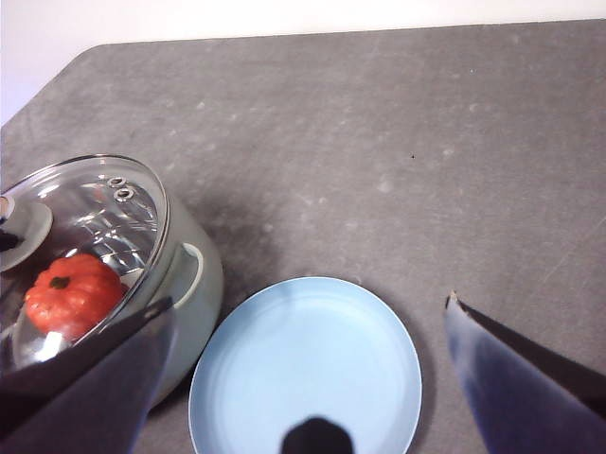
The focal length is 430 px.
Tell me the along-axis distance from the gripper's tips to the pumpkin. (Unit: inches) No need to be exact. Write numbers in words.
Eight inches

how much to move the arm left or right and up or down so it lines up with the blue plate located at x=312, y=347
(Unit: inches) No need to be exact. Write numbers in words.
Zero inches to the right, seven inches down

Going 3.9 inches along the direction the fingers point: short of the blue plate still?
Yes

Can you confirm the handle located at x=190, y=248 lies to the right of the end effector?
No

How much do the fingers need to go left or right to get in line with the pumpkin (inches)? No need to be exact. Write numbers in words.
Eight inches to the left

Along the approach direction, how far is the handle located at x=190, y=248 past the fingertips (inches)? No need to be exact. Write numbers in words.
Eight inches

